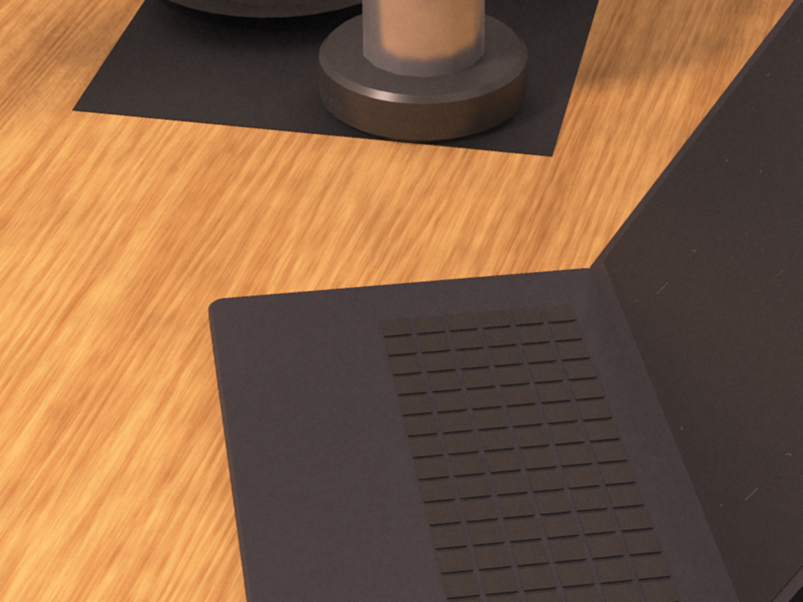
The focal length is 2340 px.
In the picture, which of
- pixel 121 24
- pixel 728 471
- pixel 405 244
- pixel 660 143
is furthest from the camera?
pixel 121 24

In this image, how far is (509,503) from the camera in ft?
3.930

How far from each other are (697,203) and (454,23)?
279 mm

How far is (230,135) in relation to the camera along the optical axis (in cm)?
154.5

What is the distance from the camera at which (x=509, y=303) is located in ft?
4.442

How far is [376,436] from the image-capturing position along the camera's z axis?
124.8cm

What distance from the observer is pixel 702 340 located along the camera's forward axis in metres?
1.246

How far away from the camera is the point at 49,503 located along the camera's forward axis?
4.006 feet

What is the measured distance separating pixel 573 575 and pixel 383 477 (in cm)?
12.4

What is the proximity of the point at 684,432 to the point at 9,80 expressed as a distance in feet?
2.004

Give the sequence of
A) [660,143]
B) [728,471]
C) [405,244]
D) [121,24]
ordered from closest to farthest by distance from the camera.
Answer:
[728,471], [405,244], [660,143], [121,24]

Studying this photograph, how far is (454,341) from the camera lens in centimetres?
132.0

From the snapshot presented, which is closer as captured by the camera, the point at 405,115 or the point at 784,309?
the point at 784,309

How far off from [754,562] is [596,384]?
0.190 metres

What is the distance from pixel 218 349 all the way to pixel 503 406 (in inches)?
6.62

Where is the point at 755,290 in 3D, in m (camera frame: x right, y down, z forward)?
(0.185, -0.006, 1.221)

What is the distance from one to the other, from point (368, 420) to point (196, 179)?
300mm

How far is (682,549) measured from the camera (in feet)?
3.832

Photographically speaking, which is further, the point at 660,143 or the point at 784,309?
the point at 660,143

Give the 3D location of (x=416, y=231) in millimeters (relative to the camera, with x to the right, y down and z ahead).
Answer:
(9, -43, 1443)

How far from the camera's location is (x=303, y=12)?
1.655 m

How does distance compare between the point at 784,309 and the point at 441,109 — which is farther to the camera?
the point at 441,109

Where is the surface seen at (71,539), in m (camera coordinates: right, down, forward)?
(-0.169, 0.122, 1.196)
